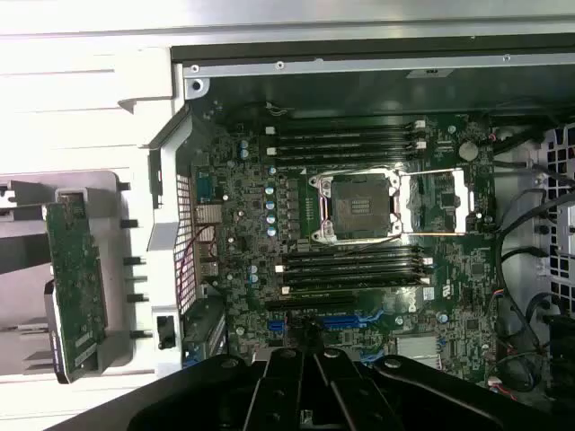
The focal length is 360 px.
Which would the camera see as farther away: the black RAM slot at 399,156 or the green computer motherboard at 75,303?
the black RAM slot

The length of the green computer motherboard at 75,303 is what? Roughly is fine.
162 millimeters

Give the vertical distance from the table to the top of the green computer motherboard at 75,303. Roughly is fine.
83 millimeters

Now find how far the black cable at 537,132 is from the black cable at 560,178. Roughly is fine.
55 millimeters

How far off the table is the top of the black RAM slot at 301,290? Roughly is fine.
19 millimeters

